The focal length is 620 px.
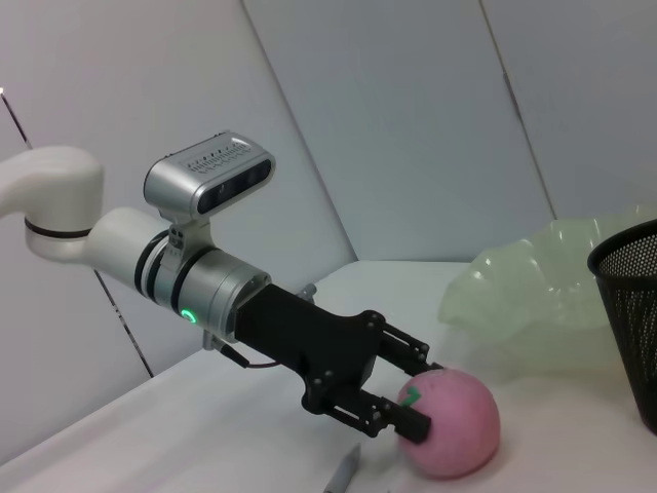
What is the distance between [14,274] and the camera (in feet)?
2.561

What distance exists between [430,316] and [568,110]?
0.242m

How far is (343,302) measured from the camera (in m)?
0.820

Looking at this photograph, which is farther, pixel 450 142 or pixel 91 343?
pixel 91 343

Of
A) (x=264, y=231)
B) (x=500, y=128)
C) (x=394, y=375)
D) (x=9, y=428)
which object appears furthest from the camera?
(x=264, y=231)

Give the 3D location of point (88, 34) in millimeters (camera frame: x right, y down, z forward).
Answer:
(-321, -278, 817)

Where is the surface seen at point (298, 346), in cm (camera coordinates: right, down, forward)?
(-2.4, 6.4, 40.2)

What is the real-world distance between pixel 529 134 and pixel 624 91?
0.113 m

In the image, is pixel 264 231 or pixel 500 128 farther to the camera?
pixel 264 231

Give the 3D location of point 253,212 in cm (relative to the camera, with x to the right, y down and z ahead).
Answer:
(-12.5, -5.4, 93.8)

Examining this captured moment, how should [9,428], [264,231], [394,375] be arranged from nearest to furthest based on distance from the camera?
1. [394,375]
2. [9,428]
3. [264,231]

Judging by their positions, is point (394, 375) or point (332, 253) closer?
point (394, 375)

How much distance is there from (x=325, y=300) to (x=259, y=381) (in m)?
0.209

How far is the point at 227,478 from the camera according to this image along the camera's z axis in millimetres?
512

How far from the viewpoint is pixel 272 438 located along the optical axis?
21.42 inches

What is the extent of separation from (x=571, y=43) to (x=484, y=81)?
0.110 m

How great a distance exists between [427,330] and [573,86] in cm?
26.4

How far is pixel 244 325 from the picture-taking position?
417mm

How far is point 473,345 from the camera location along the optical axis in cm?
55.2

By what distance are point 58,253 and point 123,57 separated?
17.92 inches

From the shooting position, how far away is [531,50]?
0.575 metres

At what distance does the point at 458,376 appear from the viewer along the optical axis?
15.68 inches

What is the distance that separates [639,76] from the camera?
502 mm
